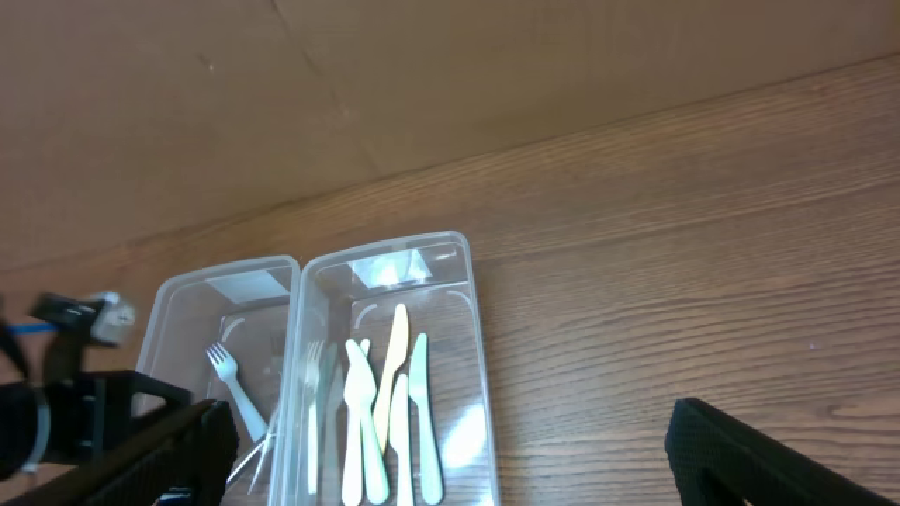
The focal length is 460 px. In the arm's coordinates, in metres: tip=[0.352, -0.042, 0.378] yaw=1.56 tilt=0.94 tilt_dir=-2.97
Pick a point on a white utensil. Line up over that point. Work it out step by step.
White utensil: pixel (429, 464)
Spot straight below the gripper: (546, 478)
Offset right in the picture ≈ -0.113 m
Offset up in the picture ≈ 0.013 m
Picture right, in the arm's axes = (cos(yaw), sin(yaw)) = (cos(1.56), sin(1.56)) = (0.011, 1.000)
Picture up, in the arm's axes = (-sin(yaw), cos(yaw)) = (-1.000, 0.011)
Move = offset right × picture right + offset up × picture up = -0.113 × (0.011, 1.000) + 0.013 × (-1.000, 0.011) = (-0.014, -0.113) m
Goal = tip + move = (0.352, -0.042) + (-0.014, -0.113) = (0.338, -0.155) m
Distance to move = √((-0.014)² + (-0.113)²) = 0.114 m
Lined up to begin with (within 0.02 m)? 0.114 ≥ 0.02, so no
